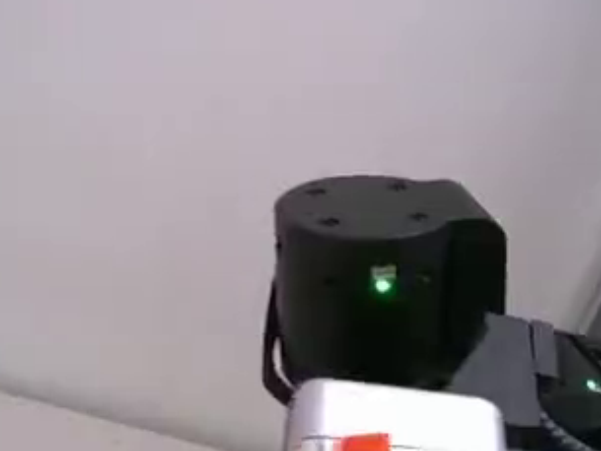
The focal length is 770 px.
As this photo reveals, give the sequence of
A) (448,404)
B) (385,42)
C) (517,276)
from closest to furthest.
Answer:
(448,404) → (385,42) → (517,276)

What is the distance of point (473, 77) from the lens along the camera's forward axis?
0.84 metres

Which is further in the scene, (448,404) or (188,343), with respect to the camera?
(188,343)

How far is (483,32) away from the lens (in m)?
0.82

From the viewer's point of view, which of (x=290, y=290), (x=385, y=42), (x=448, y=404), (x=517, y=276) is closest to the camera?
(x=448, y=404)

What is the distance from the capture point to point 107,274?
0.93 m

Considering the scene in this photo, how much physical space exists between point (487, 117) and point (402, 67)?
10.8cm

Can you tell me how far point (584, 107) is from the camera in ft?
2.76

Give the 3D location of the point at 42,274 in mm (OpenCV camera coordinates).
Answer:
(-317, 61, 935)

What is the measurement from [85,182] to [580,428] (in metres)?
0.74

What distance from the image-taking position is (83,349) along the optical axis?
969 millimetres

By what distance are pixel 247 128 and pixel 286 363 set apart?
633 mm

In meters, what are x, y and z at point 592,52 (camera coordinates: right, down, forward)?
(0.305, -0.181, 0.823)

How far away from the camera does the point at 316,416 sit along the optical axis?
0.513 ft

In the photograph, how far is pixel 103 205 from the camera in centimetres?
90.0

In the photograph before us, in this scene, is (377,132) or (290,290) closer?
(290,290)

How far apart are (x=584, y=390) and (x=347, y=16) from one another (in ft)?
2.02

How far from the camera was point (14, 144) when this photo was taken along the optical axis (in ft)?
2.88

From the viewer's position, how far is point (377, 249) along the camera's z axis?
8.79 inches

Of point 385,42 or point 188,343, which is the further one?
point 188,343

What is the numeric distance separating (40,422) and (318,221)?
82.5 centimetres

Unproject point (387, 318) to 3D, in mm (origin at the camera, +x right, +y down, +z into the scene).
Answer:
(26, 28, 231)

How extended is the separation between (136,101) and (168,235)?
160 millimetres
